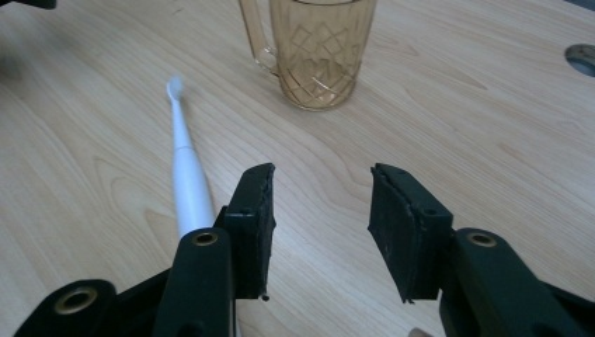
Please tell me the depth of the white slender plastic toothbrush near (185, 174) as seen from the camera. 223 mm
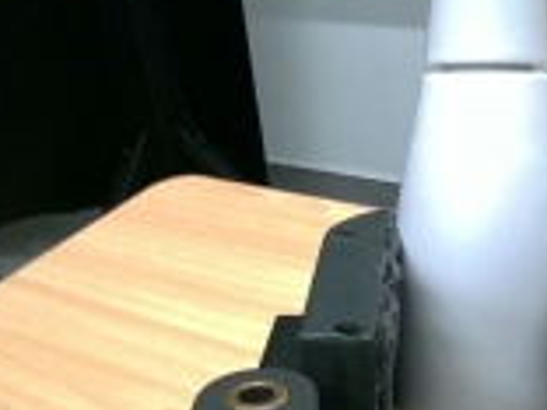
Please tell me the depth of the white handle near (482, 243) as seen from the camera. 88 mm
